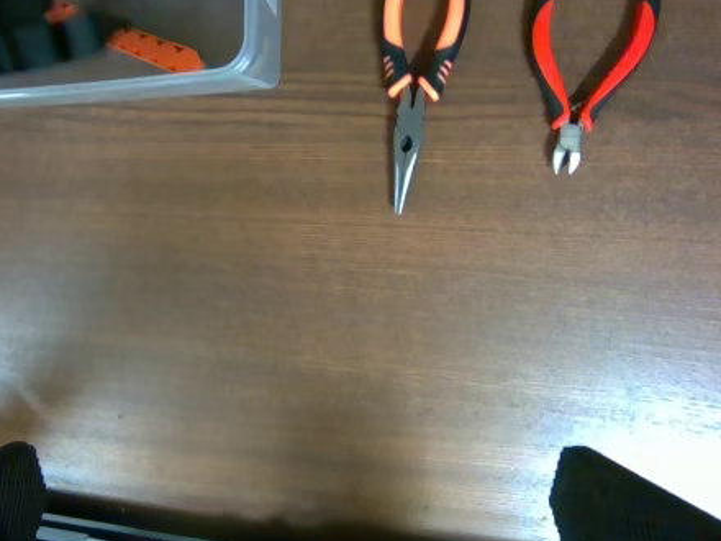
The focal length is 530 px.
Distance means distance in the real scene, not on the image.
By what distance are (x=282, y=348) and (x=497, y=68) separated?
0.796ft

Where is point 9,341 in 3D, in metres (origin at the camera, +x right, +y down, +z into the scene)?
(-0.304, 0.062, 0.424)

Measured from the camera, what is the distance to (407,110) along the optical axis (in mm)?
352

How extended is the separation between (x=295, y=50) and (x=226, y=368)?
9.41 inches

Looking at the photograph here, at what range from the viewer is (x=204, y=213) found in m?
0.390

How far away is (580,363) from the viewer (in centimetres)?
37.6

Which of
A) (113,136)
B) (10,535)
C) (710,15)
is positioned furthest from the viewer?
(113,136)

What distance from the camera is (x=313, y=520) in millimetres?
414

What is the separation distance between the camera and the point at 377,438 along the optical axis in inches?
15.70

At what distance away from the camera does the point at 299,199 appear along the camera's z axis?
38.1 cm

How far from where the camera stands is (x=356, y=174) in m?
0.374

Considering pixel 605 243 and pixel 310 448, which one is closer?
pixel 605 243

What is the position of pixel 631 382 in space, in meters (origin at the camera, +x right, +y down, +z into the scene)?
(0.178, 0.075, 0.374)

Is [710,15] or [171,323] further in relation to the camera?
[171,323]

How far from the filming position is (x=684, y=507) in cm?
7.5

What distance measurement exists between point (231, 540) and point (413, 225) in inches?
11.60

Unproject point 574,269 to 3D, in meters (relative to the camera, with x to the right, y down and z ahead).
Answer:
(0.139, 0.000, 0.368)

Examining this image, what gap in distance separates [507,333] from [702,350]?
0.119 m

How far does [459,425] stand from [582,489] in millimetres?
312

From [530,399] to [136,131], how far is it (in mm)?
345

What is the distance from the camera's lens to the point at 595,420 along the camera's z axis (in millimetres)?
380

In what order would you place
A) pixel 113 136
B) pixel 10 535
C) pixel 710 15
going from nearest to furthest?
1. pixel 10 535
2. pixel 710 15
3. pixel 113 136

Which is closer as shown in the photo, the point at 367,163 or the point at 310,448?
the point at 367,163
